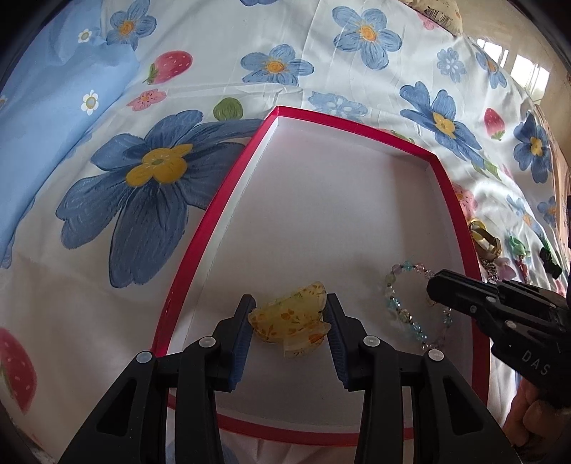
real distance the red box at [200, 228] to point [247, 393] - 10cm
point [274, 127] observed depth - 25cm
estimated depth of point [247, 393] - 11cm
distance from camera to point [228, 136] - 24cm
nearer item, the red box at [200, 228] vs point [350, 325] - point [350, 325]
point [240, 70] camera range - 35cm
